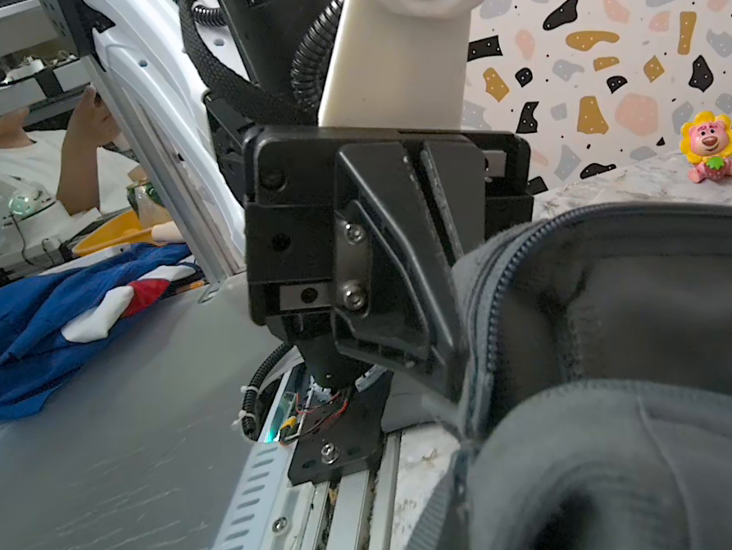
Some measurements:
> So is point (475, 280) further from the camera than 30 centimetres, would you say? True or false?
False.
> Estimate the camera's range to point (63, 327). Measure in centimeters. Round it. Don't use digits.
Seventy-four centimetres.
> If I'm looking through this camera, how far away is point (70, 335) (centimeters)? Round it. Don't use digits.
Seventy-four centimetres.
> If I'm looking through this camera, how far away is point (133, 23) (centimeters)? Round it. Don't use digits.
Thirty-seven centimetres.
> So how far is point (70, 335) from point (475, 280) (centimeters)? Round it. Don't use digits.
Seventy-one centimetres.
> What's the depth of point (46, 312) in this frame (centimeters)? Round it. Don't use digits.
Seventy-four centimetres.
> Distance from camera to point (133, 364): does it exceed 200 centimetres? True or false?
False.
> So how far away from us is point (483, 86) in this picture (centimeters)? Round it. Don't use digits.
Sixty-eight centimetres.
